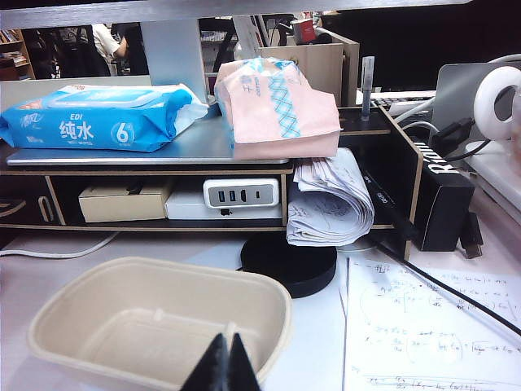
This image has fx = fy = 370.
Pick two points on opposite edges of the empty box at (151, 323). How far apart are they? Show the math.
True size ≈ 18.6 cm
Edge pixels: (42, 307), (287, 343)
Apparent size = √((287 - 42)² + (343 - 307)²) = 248 px
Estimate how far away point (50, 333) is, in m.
0.273
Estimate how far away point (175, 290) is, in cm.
32.9
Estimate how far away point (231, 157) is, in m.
0.370
